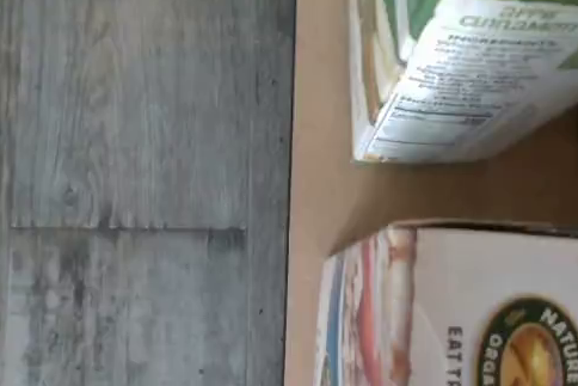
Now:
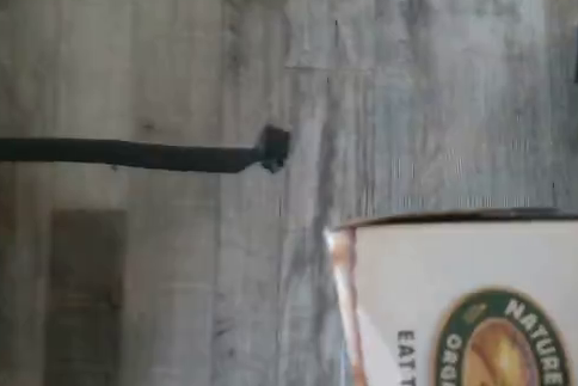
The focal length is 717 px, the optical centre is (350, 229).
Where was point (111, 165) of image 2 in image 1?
out of view
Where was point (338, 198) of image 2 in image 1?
out of view
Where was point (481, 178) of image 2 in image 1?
[164, 65]
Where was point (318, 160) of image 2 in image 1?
out of view
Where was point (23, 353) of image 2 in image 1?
out of view
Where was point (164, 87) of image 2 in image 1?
out of view
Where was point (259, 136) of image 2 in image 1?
out of view
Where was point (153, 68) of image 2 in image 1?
out of view
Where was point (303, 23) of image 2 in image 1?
out of view
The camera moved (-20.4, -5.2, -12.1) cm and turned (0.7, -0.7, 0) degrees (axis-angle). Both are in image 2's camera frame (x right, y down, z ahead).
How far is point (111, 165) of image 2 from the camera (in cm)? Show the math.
Match in image 1: out of view, so can't triangulate
Estimated depth ≈ 54.1 cm
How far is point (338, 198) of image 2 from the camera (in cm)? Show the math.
Match in image 1: out of view, so can't triangulate
Estimated depth ≈ 54.1 cm
